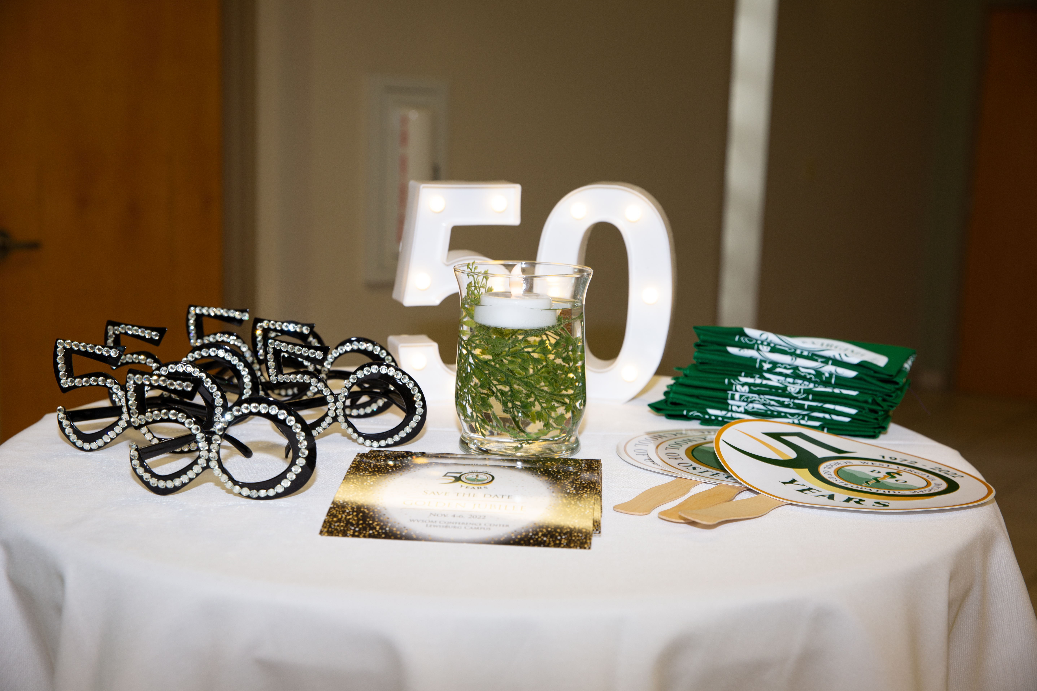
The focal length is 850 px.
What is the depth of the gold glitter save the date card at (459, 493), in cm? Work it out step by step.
Edge pixels: (335, 493), (601, 503)
True span ~ 25.3 cm
Span in pixels = sqrt((601 - 335)**2 + (503 - 493)**2) = 266 px
Distance from the camera = focal length * true span / span in pixels = 850 * 25.3 / 266 = 80.8 cm
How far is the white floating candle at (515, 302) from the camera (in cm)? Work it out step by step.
Edge pixels: (474, 311), (557, 311)
True span ~ 9.0 cm
Span in pixels = 557 - 474 = 83 px
Distance from the camera = focal length * true span / span in pixels = 850 * 9.0 / 83 = 92.2 cm
